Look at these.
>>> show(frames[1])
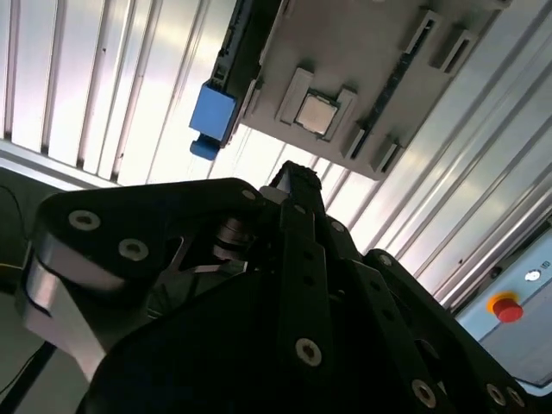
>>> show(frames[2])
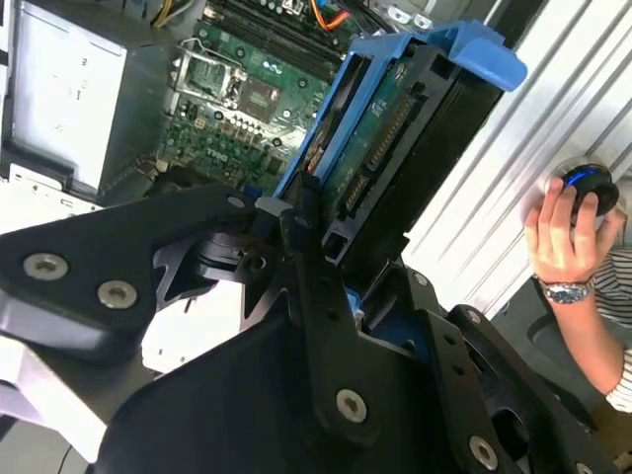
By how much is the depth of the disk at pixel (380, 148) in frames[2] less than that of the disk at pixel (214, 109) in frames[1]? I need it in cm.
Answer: 7.6 cm
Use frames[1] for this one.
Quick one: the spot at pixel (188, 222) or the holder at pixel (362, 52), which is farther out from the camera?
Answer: The holder at pixel (362, 52)
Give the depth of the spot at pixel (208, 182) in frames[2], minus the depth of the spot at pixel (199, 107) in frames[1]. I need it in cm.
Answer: 24.8 cm
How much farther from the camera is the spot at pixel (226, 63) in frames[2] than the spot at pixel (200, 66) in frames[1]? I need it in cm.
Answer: 9.4 cm
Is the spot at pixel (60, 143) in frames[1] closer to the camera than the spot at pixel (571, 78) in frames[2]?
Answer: Yes
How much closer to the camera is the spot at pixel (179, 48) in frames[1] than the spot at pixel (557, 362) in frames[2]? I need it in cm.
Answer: 38.1 cm
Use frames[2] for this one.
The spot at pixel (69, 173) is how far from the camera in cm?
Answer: 34.6 cm
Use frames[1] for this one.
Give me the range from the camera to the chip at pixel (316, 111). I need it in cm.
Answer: 33.5 cm
